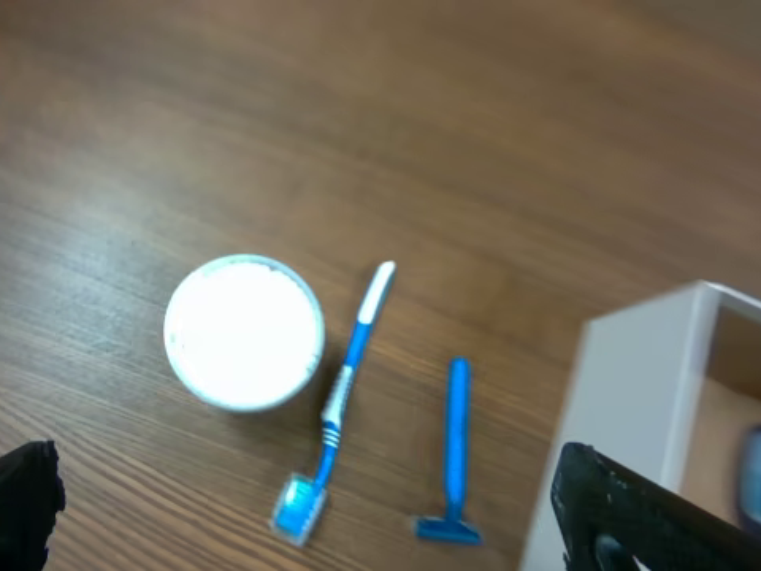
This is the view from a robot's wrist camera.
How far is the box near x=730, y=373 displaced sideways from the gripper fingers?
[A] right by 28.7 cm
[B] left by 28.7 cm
A
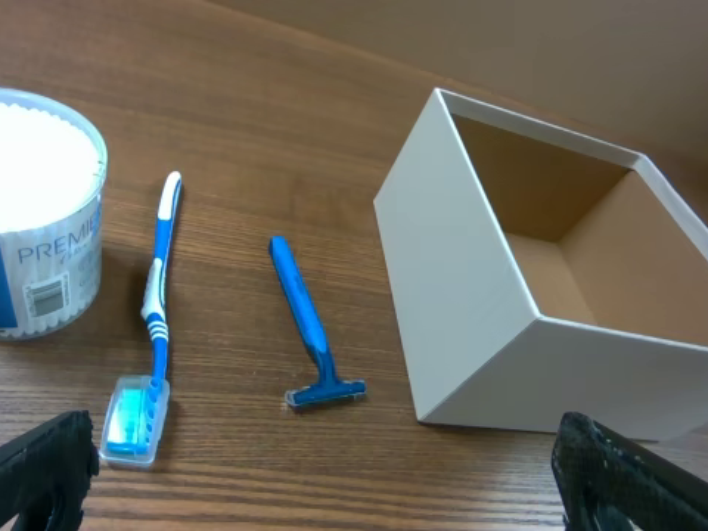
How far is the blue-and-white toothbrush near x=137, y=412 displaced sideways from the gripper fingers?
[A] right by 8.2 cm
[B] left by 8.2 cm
B
